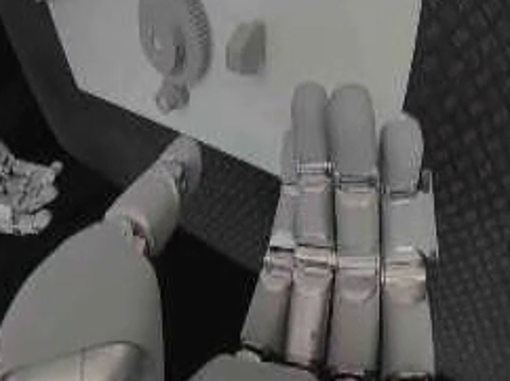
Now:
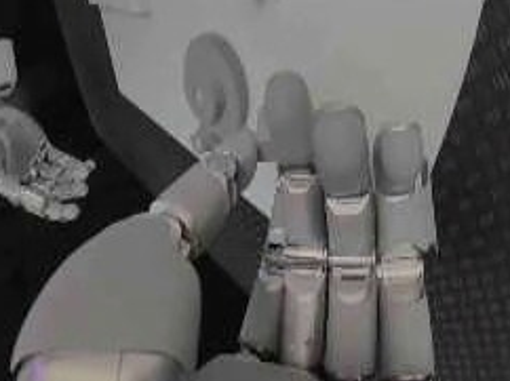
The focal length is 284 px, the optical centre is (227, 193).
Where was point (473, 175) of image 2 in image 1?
[460, 32]
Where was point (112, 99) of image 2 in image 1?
[72, 101]
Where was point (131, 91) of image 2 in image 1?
[89, 81]
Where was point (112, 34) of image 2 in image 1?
[63, 26]
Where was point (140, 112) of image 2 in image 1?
[101, 101]
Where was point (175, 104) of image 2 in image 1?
[135, 67]
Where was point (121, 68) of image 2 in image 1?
[75, 59]
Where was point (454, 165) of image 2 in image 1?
[438, 27]
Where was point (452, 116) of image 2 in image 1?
out of view
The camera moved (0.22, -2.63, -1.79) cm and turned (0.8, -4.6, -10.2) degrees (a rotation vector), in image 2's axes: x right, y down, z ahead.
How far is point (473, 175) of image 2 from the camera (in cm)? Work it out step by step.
Match in image 1: (460, 32)
Lens distortion: too large to triangulate
Depth: about 9.4 cm
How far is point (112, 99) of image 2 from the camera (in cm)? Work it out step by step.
Match in image 1: (72, 101)
Lens distortion: too large to triangulate
Depth: about 44.6 cm
